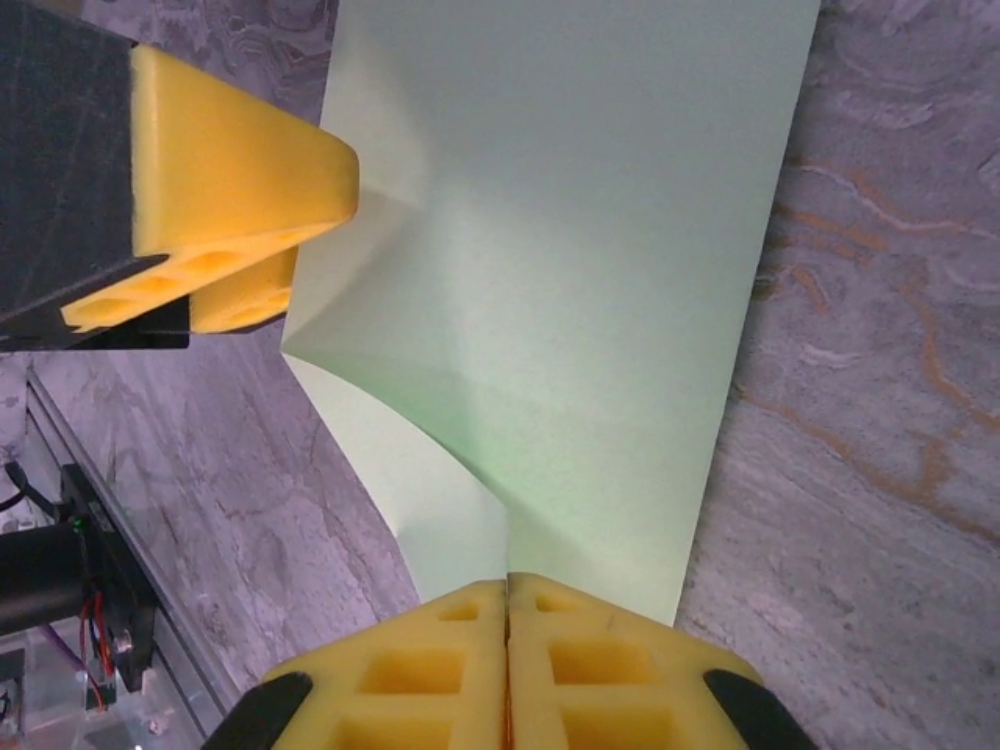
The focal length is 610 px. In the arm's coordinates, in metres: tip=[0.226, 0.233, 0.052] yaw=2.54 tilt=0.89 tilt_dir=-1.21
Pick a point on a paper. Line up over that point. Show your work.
Paper: at (533, 289)
Spot straight below the gripper: (636, 558)
Gap right in the picture ≈ -0.021 m
Gap up in the picture ≈ 0.055 m
Picture right, in the arm's axes = (cos(yaw), sin(yaw)) = (cos(2.54), sin(2.54)) = (-0.824, 0.566)
Picture up, in the arm's axes = (-sin(yaw), cos(yaw)) = (-0.566, -0.824)
Move = gap right × picture right + gap up × picture up = -0.021 × (-0.824, 0.566) + 0.055 × (-0.566, -0.824) = (-0.014, -0.057) m
Target = tip + move = (0.226, 0.233) + (-0.014, -0.057) = (0.212, 0.176) m
Distance to move = √((-0.014)² + (-0.057)²) = 0.059 m
Already lined up (within 0.02 m)? 0.059 ≥ 0.02, so no
